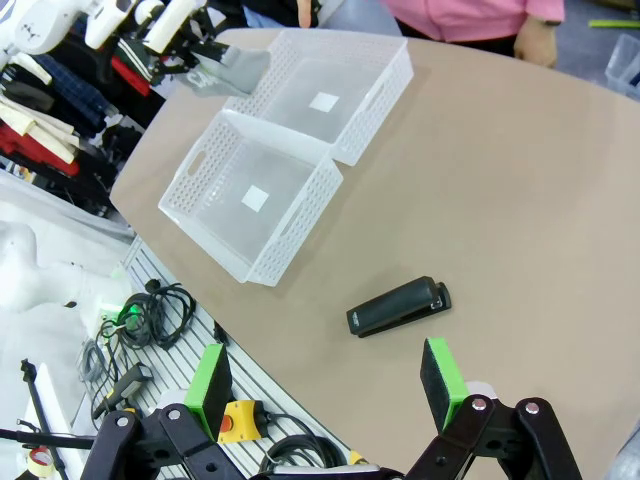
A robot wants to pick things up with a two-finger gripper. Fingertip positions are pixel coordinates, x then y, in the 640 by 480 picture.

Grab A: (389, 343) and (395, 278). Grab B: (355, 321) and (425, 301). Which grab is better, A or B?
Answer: A

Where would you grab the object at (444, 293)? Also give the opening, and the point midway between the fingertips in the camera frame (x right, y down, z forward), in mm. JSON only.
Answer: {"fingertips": [[388, 278], [405, 341]], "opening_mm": 79, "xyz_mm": [88, 70, 409]}

